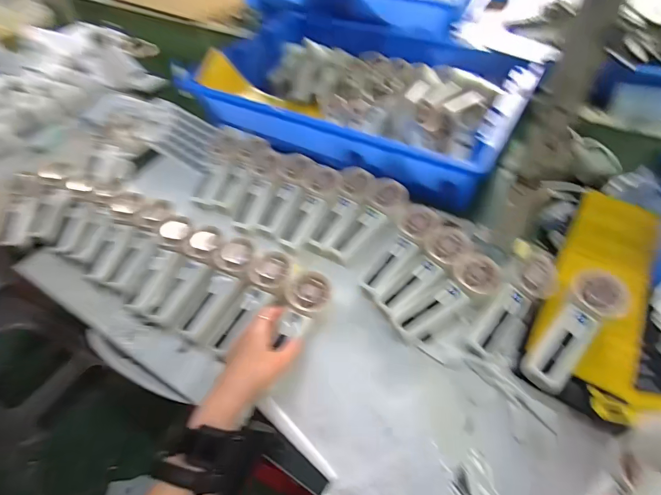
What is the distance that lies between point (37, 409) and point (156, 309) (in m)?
0.982

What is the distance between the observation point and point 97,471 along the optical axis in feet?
3.653

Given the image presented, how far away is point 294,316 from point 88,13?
8.047 ft

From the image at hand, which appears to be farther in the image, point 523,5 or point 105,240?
point 523,5

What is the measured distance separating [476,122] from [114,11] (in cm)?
238.3

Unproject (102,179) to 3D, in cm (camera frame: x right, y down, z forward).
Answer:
(-43.3, -13.0, 73.3)

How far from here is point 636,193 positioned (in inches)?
22.53

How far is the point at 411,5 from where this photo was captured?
920 millimetres

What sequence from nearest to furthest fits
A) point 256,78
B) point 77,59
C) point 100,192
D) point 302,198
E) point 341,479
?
point 341,479 → point 302,198 → point 100,192 → point 256,78 → point 77,59

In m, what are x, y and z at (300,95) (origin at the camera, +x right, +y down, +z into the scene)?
(-0.068, -0.366, 0.896)

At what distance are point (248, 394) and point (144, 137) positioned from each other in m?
0.702

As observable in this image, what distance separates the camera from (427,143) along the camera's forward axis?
66.0 centimetres

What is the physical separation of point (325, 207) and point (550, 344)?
373 mm

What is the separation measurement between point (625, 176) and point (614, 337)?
1.129ft

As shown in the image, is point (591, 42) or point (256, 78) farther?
point (256, 78)

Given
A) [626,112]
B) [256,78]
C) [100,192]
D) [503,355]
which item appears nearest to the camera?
[503,355]

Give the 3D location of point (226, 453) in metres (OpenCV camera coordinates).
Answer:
(-0.100, 0.202, 0.357)

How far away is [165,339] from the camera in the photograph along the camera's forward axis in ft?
1.691

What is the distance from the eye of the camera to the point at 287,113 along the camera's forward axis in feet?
2.405

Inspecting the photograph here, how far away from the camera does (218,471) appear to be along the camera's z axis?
35.0 cm

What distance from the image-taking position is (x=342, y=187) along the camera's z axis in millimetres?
609

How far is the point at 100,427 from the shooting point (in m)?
1.141

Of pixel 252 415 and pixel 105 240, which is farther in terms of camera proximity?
pixel 105 240
